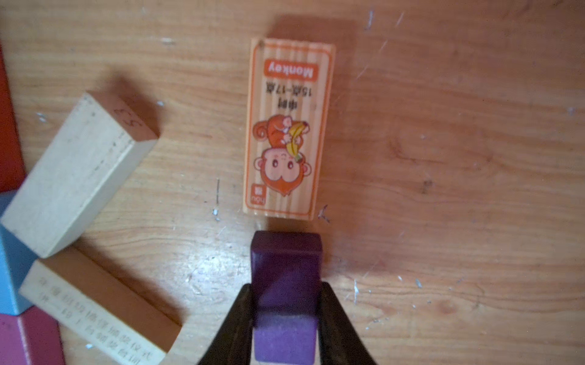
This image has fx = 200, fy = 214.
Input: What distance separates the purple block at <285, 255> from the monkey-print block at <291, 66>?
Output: 6.6 centimetres
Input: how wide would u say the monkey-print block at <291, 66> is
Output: 2.8 centimetres
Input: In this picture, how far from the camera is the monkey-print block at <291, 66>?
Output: 6.9 centimetres
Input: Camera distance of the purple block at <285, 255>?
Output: 8.2 centimetres
